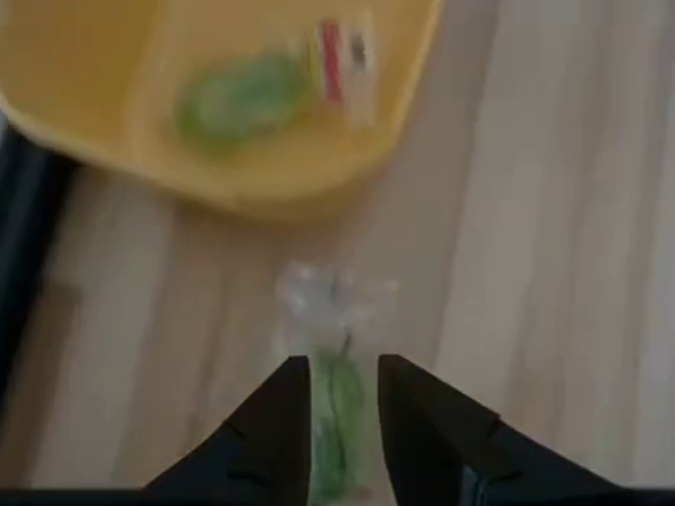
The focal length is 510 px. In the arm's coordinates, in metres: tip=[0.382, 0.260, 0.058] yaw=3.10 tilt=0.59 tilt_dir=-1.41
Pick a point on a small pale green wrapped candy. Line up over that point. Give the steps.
Small pale green wrapped candy: pixel (331, 386)
Going straight down, the gripper lands at: (345, 387)
Gap right in the image ~ -0.004 m
Gap up in the image ~ 0.001 m
Image right, in the arm's axes = (cos(yaw), sin(yaw)) = (cos(3.10), sin(3.10)) = (-0.999, 0.042)
Image up, in the arm's axes = (-sin(yaw), cos(yaw)) = (-0.042, -0.999)
Move = gap right * image right + gap up * image up = -0.004 * (-0.999, 0.042) + 0.001 * (-0.042, -0.999) = (0.004, -0.001) m
Target = tip + move = (0.382, 0.260) + (0.004, -0.001) = (0.386, 0.259) m
Distance to move = sqrt(0.004**2 + (-0.001)**2) = 0.004 m
Lined up before the move (within 0.02 m)? 0.004 < 0.02, so yes
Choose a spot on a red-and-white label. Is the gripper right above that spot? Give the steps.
Red-and-white label: pixel (344, 67)
Going straight down, the gripper lands at: (345, 387)
Gap right in the image ~ 0.004 m
Gap up in the image ~ 0.106 m
Image right, in the arm's axes = (cos(yaw), sin(yaw)) = (cos(3.10), sin(3.10)) = (-0.999, 0.042)
Image up, in the arm's axes = (-sin(yaw), cos(yaw)) = (-0.042, -0.999)
Move = gap right * image right + gap up * image up = 0.004 * (-0.999, 0.042) + 0.106 * (-0.042, -0.999) = (-0.008, -0.106) m
Target = tip + move = (0.382, 0.260) + (-0.008, -0.106) = (0.374, 0.154) m
Distance to move = sqrt((-0.008)**2 + (-0.106)**2) = 0.106 m
Lined up (within 0.02 m)? 0.106 >= 0.02, so no
